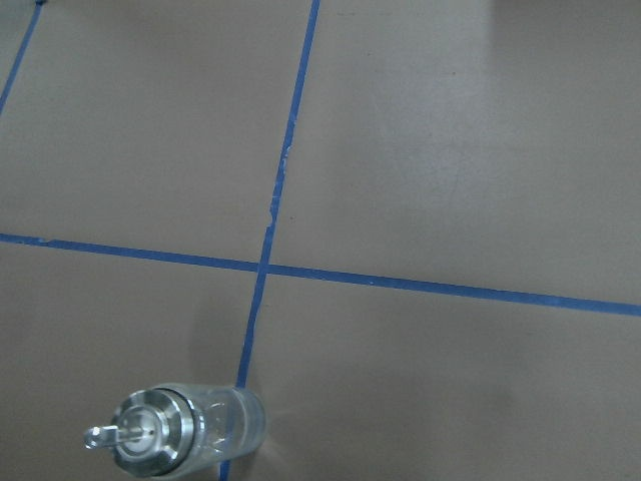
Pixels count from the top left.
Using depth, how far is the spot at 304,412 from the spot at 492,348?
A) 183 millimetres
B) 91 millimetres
A) 183 millimetres
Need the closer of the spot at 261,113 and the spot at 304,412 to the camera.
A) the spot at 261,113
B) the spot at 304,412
B) the spot at 304,412
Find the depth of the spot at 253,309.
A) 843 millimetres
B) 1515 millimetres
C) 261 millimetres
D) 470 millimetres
D) 470 millimetres
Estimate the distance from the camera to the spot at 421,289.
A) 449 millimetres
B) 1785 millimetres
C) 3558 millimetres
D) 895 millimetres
A) 449 millimetres
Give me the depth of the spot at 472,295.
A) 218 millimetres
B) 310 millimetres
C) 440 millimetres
C) 440 millimetres
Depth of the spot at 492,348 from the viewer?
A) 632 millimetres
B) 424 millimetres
B) 424 millimetres
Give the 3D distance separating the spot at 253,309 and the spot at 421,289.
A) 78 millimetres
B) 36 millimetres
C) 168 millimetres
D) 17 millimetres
C) 168 millimetres
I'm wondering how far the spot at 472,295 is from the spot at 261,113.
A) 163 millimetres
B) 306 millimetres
B) 306 millimetres
